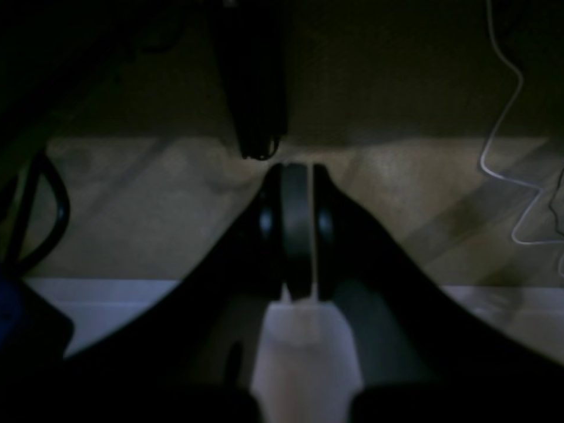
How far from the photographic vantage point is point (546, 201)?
752 millimetres

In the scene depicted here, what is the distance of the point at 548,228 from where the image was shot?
81.4 centimetres

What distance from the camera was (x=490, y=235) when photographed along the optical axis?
0.84m

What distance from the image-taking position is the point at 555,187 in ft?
2.36

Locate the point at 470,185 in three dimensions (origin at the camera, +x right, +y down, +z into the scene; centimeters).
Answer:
(44.9, -6.1, 73.2)

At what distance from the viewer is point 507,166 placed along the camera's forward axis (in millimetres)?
688

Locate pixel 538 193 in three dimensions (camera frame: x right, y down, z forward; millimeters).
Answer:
(629, -44, 736)

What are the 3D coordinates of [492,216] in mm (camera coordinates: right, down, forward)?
(550, 13, 796)

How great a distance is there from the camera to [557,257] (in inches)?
35.39

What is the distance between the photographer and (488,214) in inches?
31.24

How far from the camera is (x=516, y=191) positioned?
29.03 inches

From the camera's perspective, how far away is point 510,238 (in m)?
0.85
